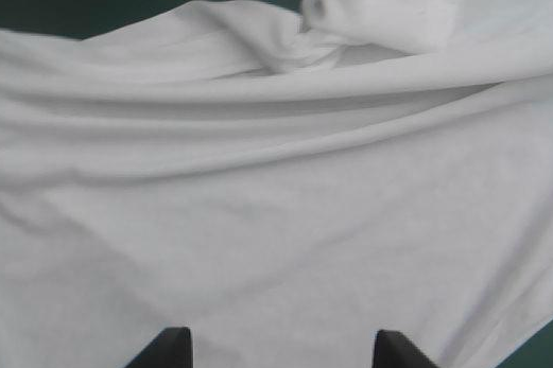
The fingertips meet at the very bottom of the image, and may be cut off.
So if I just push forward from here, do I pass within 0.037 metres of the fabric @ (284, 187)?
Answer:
yep
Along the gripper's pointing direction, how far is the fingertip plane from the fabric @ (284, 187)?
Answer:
It's 22 centimetres.
